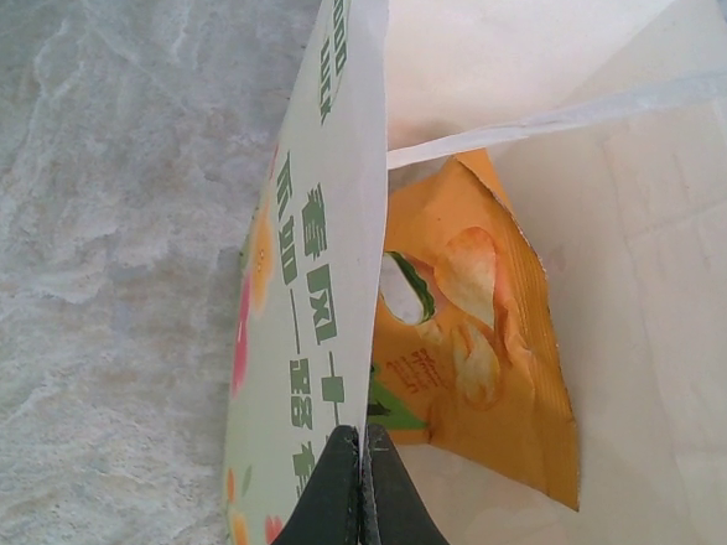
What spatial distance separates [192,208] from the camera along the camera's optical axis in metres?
0.350

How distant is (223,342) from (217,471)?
0.270 feet

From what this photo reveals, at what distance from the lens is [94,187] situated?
33.0 cm

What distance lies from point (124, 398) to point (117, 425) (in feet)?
0.054

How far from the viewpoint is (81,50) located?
359mm

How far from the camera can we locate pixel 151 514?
28.0 centimetres

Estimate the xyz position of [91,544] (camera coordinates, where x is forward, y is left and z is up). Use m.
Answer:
(0.264, 0.154, -0.153)

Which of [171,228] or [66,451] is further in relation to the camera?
[171,228]

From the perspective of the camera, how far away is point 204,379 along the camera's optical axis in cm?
31.5

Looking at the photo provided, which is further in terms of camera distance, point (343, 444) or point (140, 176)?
point (140, 176)

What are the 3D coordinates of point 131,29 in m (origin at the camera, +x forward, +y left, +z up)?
(0.380, 0.183, 0.192)

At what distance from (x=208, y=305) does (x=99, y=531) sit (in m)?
0.147

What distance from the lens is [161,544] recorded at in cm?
27.6

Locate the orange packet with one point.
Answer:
[478, 356]

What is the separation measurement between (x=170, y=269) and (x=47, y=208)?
8.7cm

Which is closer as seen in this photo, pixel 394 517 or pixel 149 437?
pixel 394 517

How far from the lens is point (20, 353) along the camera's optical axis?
282 mm

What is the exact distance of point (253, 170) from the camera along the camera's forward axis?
377mm
